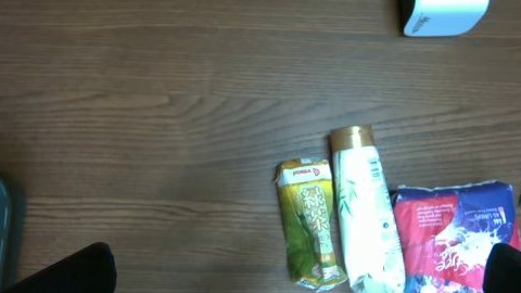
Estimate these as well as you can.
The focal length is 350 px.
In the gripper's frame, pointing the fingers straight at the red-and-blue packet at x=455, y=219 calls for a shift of 17 cm to the right and 16 cm down.
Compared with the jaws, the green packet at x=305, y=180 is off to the right.
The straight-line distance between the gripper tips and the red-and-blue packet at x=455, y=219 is 32 cm.
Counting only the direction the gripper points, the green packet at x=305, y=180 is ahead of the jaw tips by 24 cm.
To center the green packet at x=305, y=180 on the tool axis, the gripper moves 1 cm to the right and 13 cm down.
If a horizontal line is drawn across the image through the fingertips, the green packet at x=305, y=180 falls above it.
